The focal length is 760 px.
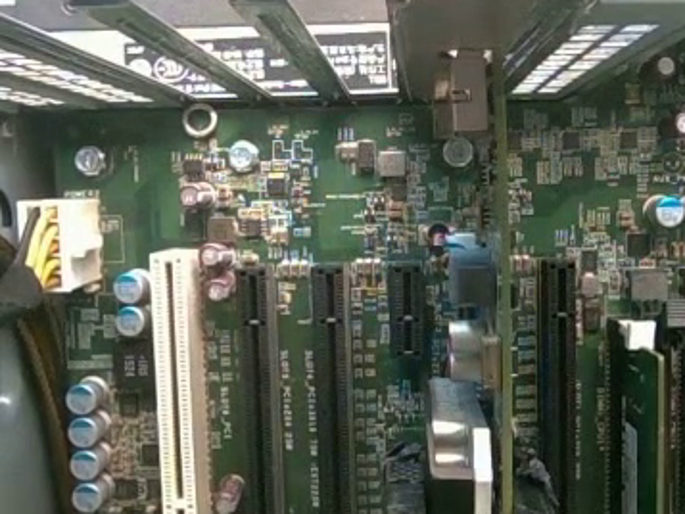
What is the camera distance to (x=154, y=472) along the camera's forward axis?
0.218 meters

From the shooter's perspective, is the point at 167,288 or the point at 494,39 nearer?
the point at 494,39

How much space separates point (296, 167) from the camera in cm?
20.8

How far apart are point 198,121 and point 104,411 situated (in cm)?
8.4

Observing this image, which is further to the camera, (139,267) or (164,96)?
(139,267)

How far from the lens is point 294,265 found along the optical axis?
0.211 meters

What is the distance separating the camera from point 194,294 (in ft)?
0.676

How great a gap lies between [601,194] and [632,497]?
0.269ft

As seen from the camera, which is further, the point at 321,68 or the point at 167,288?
the point at 167,288

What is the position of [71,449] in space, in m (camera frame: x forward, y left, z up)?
(0.218, 0.074, -0.053)

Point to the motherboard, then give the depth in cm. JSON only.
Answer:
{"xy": [330, 202], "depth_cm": 20.8}

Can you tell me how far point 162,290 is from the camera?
203 millimetres

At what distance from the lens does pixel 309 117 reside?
0.207 m

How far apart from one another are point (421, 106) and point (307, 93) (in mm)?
31

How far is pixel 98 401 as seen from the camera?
21.4 cm

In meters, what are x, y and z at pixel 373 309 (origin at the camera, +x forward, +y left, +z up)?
(0.210, -0.009, -0.015)

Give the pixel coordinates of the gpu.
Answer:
(461, 486)

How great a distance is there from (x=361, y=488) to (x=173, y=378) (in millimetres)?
60

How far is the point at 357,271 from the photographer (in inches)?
8.23
